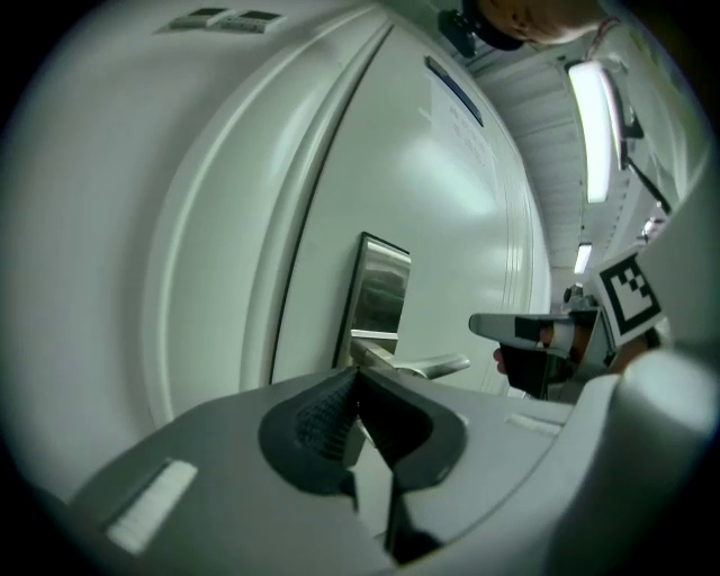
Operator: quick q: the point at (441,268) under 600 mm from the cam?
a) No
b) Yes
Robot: b
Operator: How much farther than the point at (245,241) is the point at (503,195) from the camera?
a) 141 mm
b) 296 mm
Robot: b
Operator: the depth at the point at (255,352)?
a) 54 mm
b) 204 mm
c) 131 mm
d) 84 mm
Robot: c
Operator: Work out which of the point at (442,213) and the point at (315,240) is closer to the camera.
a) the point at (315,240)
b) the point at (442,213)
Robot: a
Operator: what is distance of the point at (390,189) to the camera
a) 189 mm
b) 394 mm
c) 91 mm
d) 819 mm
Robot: a
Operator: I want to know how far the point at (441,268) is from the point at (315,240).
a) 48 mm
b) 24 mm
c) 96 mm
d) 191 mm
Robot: d
